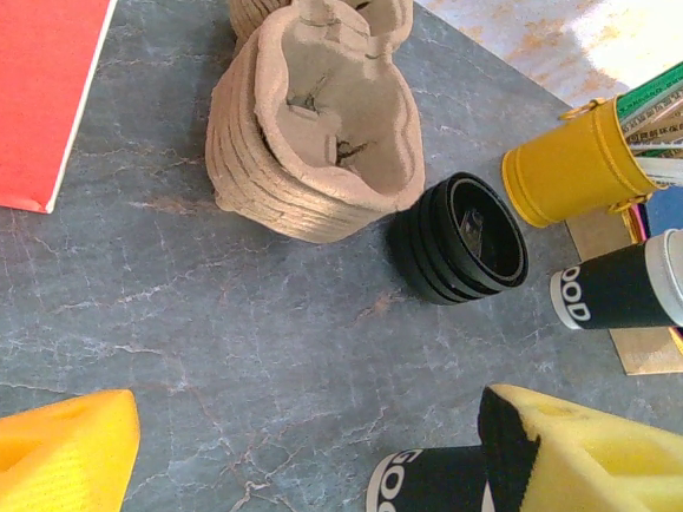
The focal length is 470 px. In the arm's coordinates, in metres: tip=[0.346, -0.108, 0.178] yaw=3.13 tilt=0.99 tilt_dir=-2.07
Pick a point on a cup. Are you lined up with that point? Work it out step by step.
Cup: at (629, 288)
Going straight down, the gripper lands at: (106, 418)
Offset right in the picture ≈ 0.404 m
Offset up in the picture ≈ 0.106 m
Picture right, in the arm's axes = (cos(yaw), sin(yaw)) = (cos(3.13), sin(3.13)) = (-1.000, 0.012)
Picture up, in the arm's axes = (-sin(yaw), cos(yaw)) = (-0.012, -1.000)
Move = offset right · picture right + offset up · picture up = 0.404 · (-1.000, 0.012) + 0.106 · (-0.012, -1.000) = (-0.405, -0.101) m
Target = tip + move = (0.346, -0.108) + (-0.405, -0.101) = (-0.059, -0.209) m
Length of the move = √((-0.405)² + (-0.101)²) = 0.417 m
Lined up (within 0.02 m)? 0.417 ≥ 0.02, so no
